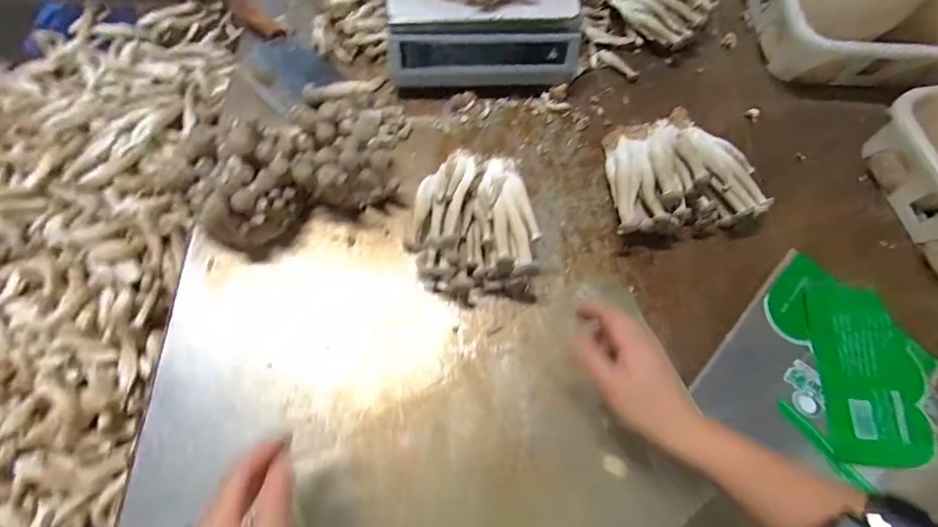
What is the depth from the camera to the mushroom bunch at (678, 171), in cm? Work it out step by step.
Opposite edges: (612, 198), (773, 198)
Physical size across the view ≈ 21.2 cm
Size in pixels = 773 - 612 = 161 px
Focal length ≈ 420 px
Depth = focal length · physical size / size in pixels = 420 · 21.2 / 161 = 55.3 cm
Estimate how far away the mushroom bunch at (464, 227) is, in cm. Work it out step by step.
Opposite edges: (468, 150), (468, 305)
Physical size across the view ≈ 18.8 cm
Size in pixels = 305 - 150 = 155 px
Depth = focal length · physical size / size in pixels = 420 · 18.8 / 155 = 50.9 cm
